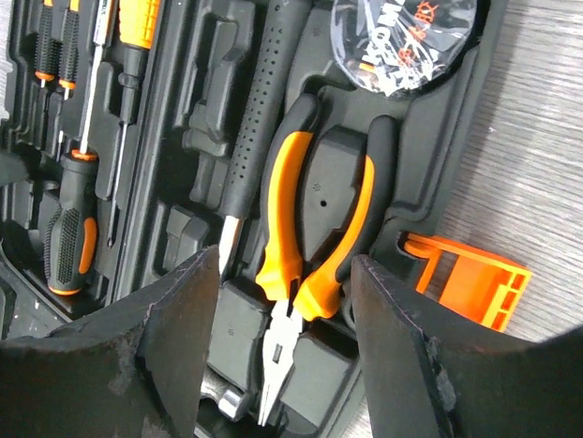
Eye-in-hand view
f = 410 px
(1) From the middle of the image, which direction, left or right, should a sideways sweep go so that it reaches the border having never met the case located at (200, 80)?
Solution: right
(2) Seen from the wrist camera, if the arm fetches the orange latch and brings it back to the gripper's starting point, is the trip out a move to the left?
Solution: no
(3) Counting everything to the gripper's right as seen by the camera, is the orange latch one of the things counted?
Solution: yes
(4) Starting from the centre of the picture, which direction leads toward the case located at (200, 80), right or left?
Solution: left
